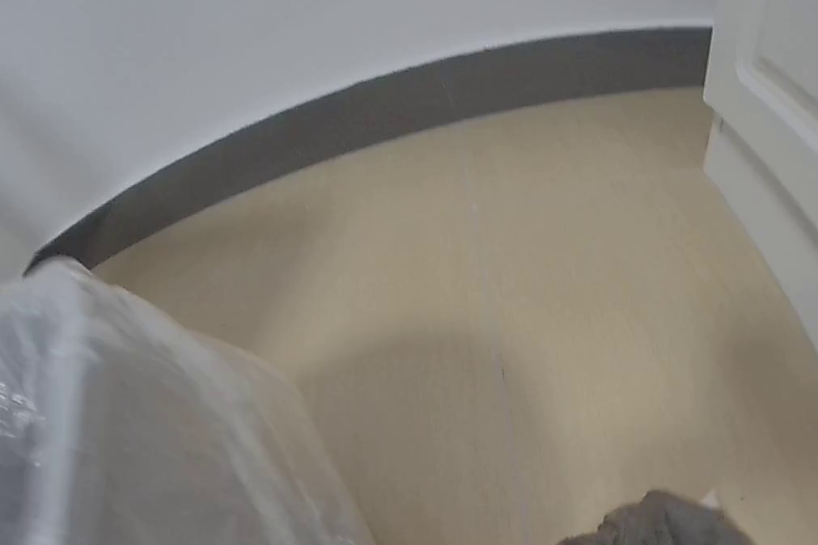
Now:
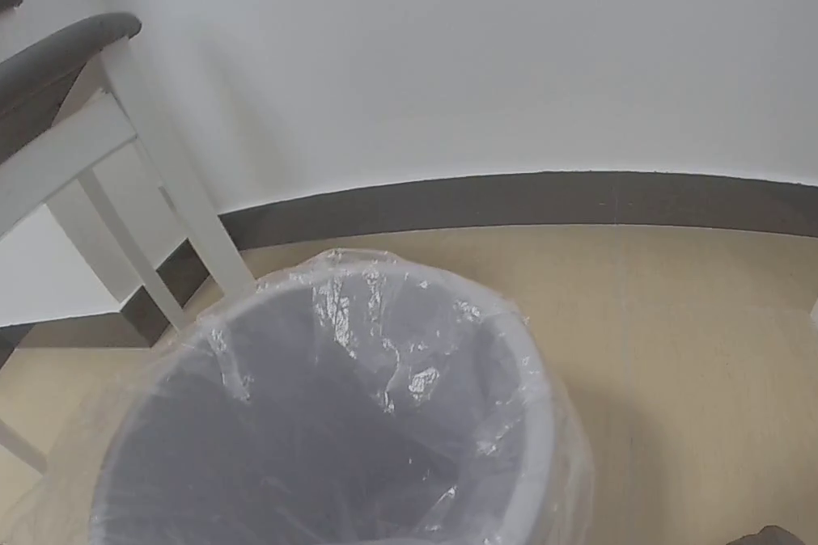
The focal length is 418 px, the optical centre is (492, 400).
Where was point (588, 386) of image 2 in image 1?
[443, 317]
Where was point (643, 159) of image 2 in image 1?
[469, 39]
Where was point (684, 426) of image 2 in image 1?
[567, 337]
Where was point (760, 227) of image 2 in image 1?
[630, 89]
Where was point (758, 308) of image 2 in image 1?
[640, 176]
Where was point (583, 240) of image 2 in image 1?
[424, 149]
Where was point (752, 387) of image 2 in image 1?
[646, 270]
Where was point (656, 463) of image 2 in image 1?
[539, 393]
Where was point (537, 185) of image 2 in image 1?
[356, 102]
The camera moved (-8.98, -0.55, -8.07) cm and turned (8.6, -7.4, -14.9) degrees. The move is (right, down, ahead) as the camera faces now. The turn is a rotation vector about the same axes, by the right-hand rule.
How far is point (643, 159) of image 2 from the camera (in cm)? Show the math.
In image 1: (469, 39)
Lens distortion: too large to triangulate
Depth by eye ≈ 55.3 cm
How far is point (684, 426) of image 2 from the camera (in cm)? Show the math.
In image 1: (567, 337)
Lens distortion: too large to triangulate
Depth by eye ≈ 41.3 cm
